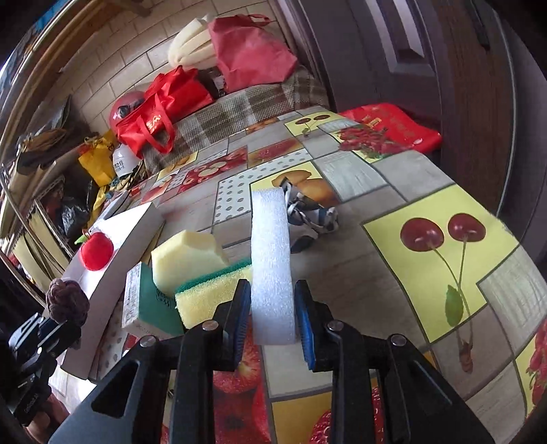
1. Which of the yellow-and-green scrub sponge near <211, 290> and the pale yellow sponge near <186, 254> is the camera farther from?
The pale yellow sponge.
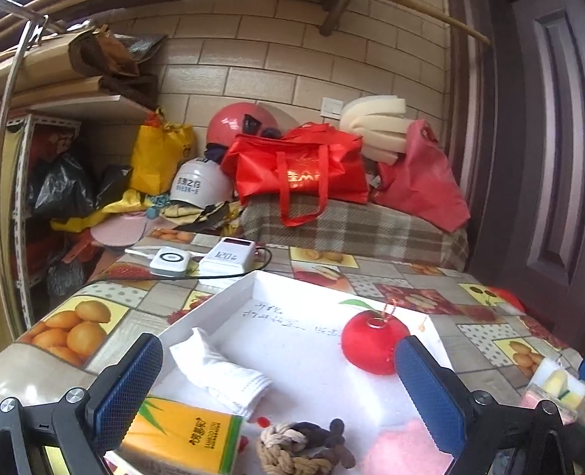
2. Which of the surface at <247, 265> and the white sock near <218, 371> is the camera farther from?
The surface at <247, 265>.
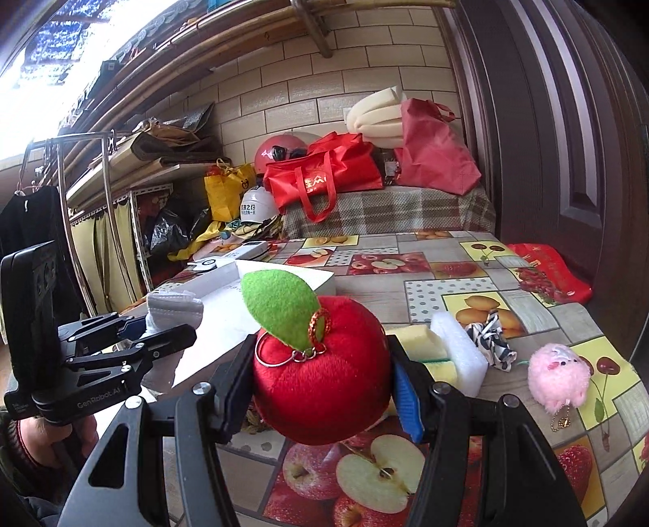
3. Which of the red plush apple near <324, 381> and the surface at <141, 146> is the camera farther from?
The surface at <141, 146>.
